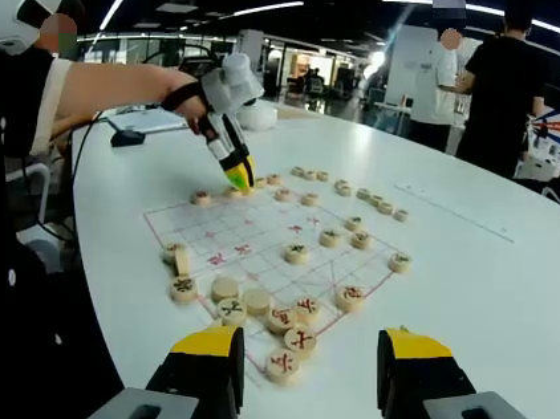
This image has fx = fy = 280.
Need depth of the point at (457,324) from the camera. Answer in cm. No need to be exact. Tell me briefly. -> The depth is 23 cm.
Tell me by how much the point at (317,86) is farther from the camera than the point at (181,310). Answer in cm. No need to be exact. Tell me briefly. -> Looks like 486 cm.
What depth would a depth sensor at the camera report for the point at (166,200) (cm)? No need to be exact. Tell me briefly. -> That's 41 cm.
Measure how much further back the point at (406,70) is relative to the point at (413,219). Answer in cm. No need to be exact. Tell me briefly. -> Just about 366 cm.
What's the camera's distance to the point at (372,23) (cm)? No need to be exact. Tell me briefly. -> Depth: 415 cm.
